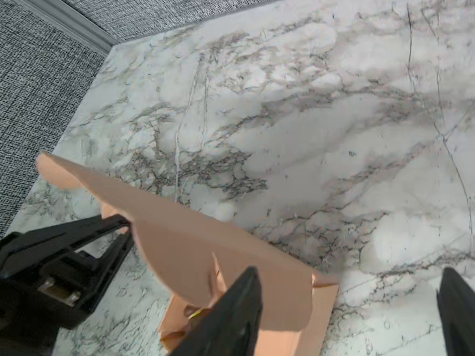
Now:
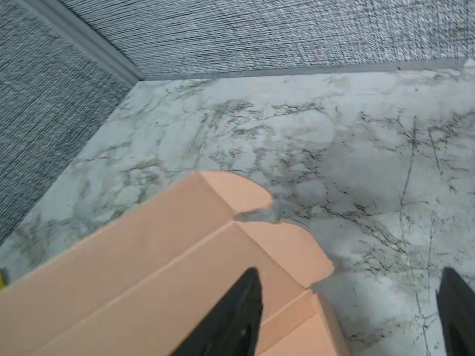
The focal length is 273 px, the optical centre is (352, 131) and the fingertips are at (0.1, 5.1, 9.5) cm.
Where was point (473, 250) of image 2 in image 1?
[473, 81]
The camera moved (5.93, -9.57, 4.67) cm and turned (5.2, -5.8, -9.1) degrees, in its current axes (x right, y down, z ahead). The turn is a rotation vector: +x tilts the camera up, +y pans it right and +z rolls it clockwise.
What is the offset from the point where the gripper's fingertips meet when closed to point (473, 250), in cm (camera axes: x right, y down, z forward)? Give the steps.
Same point in image 1: (473, 81)
Lens distortion: small, but non-square pixels can throw off triangulation
Estimated depth: about 23.5 cm
Right of the camera: about 10.5 cm
Down from the camera: about 9.6 cm
Offset = (right, down, depth) - fingertips = (10.5, 9.6, 23.5) - (0.1, 5.1, 9.5) = (10.4, 4.5, 14.0) cm
Would closing now pinch that exact spot? no
